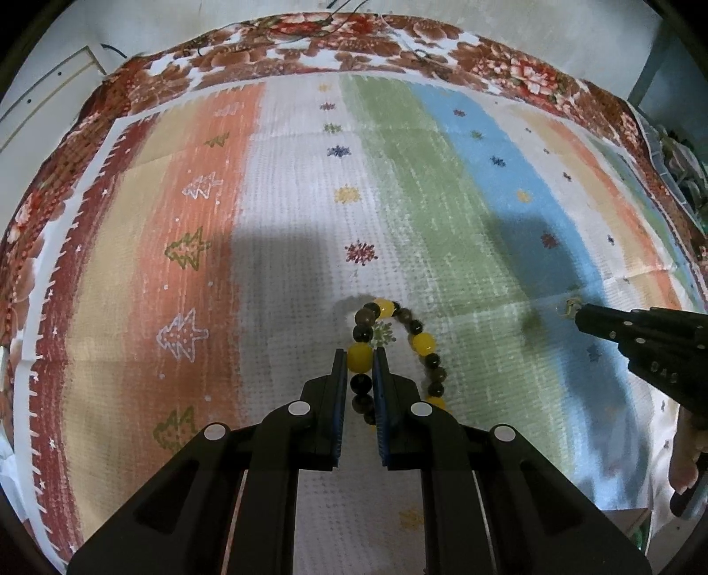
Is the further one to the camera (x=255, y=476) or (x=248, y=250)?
(x=248, y=250)

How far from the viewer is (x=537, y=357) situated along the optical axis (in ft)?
0.549

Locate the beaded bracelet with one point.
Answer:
(401, 350)

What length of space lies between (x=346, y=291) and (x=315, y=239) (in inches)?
1.87

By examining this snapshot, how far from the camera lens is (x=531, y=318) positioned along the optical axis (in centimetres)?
18.2

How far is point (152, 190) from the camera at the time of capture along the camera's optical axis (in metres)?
0.208

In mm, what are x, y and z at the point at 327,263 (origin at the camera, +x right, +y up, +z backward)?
(-22, 20, -185)

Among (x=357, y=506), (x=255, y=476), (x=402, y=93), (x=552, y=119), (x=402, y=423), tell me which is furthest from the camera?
(x=552, y=119)

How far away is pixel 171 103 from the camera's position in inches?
11.84

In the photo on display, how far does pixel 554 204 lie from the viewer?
25.0 centimetres

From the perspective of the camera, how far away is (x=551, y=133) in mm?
362

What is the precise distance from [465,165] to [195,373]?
0.309m

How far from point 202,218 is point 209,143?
12.3 centimetres

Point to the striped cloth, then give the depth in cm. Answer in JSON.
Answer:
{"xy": [283, 221], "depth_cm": 19.8}

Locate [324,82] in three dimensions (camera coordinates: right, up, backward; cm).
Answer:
(-5.3, 32.0, -32.4)

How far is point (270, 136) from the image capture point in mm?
249

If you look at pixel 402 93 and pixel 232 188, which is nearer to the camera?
pixel 232 188

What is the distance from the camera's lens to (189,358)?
0.481 feet
